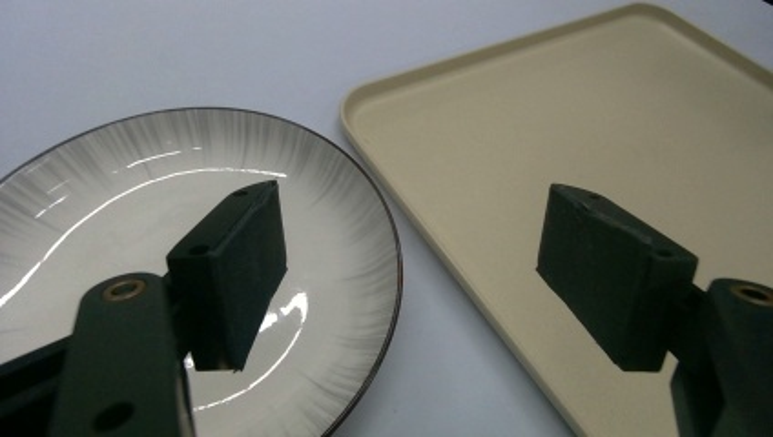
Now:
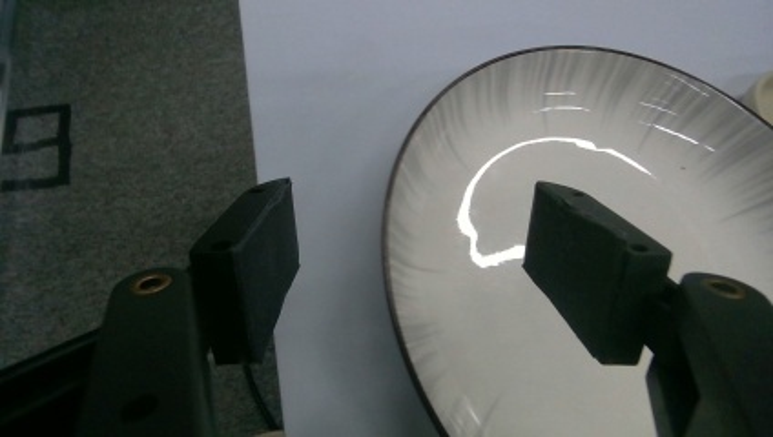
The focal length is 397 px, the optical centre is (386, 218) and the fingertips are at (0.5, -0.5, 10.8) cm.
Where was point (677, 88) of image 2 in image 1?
[243, 120]
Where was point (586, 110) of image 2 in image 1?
[183, 152]
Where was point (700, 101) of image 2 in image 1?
[263, 126]
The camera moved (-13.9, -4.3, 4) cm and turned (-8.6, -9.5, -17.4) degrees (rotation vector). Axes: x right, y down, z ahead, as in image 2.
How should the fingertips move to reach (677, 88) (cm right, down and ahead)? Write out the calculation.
Same point in image 1: (243, 120)
Lens distortion: small
Without the rotation = (243, 120) rotated by (8.6, 9.5, 17.4) degrees = (352, 30)
Disparity in x = 352 − 677 = -325 px
Pixels from centre = 352 − 386 = -34 px
Depth = (focal length × move right − pixels from centre × move ahead) / disparity = (397 × (-13.9) − (-34) × 4) / (-325) = (-5518.3 − (-136)) / (-325) = -5382.3 / (-325) = 16.6 cm
Right of the camera = (x − centre x) × depth / focal length = (677 − 386) × 16.6 / 397 = 12.2 cm
Down from the camera = (y − centre y) × depth / focal length = (88 − 218) × 16.6 / 397 = -5.4 cm
Offset = (right, down, depth) − fingertips = (12.2, -5.4, 16.6) − (0.5, -0.5, 10.8) = (11.7, -4.9, 5.8) cm
Between the fingers? no
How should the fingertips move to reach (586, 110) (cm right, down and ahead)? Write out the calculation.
Same point in image 1: (183, 152)
Lens distortion: small
Without the rotation = (183, 152) rotated by (8.6, 9.5, 17.4) degrees = (289, 48)
Disparity in x = 289 − 586 = -297 px
Pixels from centre = 289 − 386 = -97 px
Depth = (focal length × move right − pixels from centre × move ahead) / disparity = (397 × (-13.9) − (-97) × 4) / (-297) = (-5518.3 − (-388)) / (-297) = -5130.3 / (-297) = 17.3 cm
Right of the camera = (x − centre x) × depth / focal length = (586 − 386) × 17.3 / 397 = 8.7 cm
Down from the camera = (y − centre y) × depth / focal length = (110 − 218) × 17.3 / 397 = -4.7 cm
Offset = (right, down, depth) − fingertips = (8.7, -4.7, 17.3) − (0.5, -0.5, 10.8) = (8.2, -4.2, 6.5) cm
Between the fingers? no
